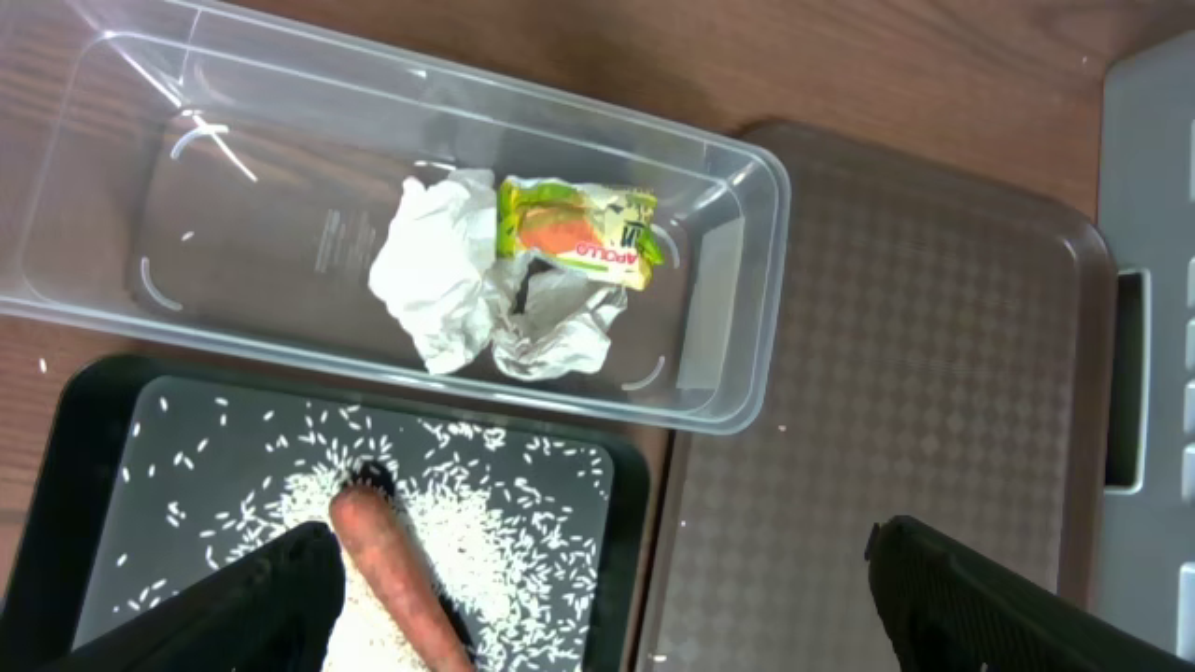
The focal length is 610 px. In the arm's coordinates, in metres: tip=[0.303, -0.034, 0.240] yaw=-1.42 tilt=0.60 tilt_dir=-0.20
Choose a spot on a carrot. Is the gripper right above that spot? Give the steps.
Carrot: pixel (387, 560)
Spot straight below the gripper: (497, 444)
Gap right in the picture ≈ -0.053 m
Gap up in the picture ≈ -0.054 m
Picture right, in the arm's axes = (cos(yaw), sin(yaw)) = (cos(-1.42), sin(-1.42)) = (0.150, -0.989)
Picture up, in the arm's axes = (-sin(yaw), cos(yaw)) = (0.989, 0.150)
Move = gap right · picture right + gap up · picture up = -0.053 · (0.150, -0.989) + (-0.054) · (0.989, 0.150) = (-0.061, 0.044) m
Target = tip + move = (0.303, -0.034) + (-0.061, 0.044) = (0.242, 0.010) m
Length of the move = √((-0.061)² + 0.044²) = 0.075 m
Lined up (within 0.02 m)? 0.075 ≥ 0.02, so no
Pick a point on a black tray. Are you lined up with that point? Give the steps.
Black tray: pixel (60, 559)
Spot straight below the gripper: (497, 444)
Gap right in the picture ≈ -0.200 m
Gap up in the picture ≈ -0.052 m
Picture right, in the arm's axes = (cos(yaw), sin(yaw)) = (cos(-1.42), sin(-1.42)) = (0.150, -0.989)
Picture up, in the arm's axes = (-sin(yaw), cos(yaw)) = (0.989, 0.150)
Move = gap right · picture right + gap up · picture up = -0.200 · (0.150, -0.989) + (-0.052) · (0.989, 0.150) = (-0.081, 0.190) m
Target = tip + move = (0.303, -0.034) + (-0.081, 0.190) = (0.222, 0.156) m
Length of the move = √((-0.081)² + 0.190²) = 0.207 m
Lined up (within 0.02 m)? 0.207 ≥ 0.02, so no
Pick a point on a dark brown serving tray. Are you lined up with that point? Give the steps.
Dark brown serving tray: pixel (930, 420)
Spot straight below the gripper: (497, 444)
Gap right in the picture ≈ 0.278 m
Gap up in the picture ≈ 0.013 m
Picture right, in the arm's axes = (cos(yaw), sin(yaw)) = (cos(-1.42), sin(-1.42)) = (0.150, -0.989)
Picture up, in the arm's axes = (-sin(yaw), cos(yaw)) = (0.989, 0.150)
Move = gap right · picture right + gap up · picture up = 0.278 · (0.150, -0.989) + 0.013 · (0.989, 0.150) = (0.055, -0.273) m
Target = tip + move = (0.303, -0.034) + (0.055, -0.273) = (0.358, -0.307) m
Length of the move = √(0.055² + (-0.273)²) = 0.278 m
Lined up (within 0.02 m)? 0.278 ≥ 0.02, so no
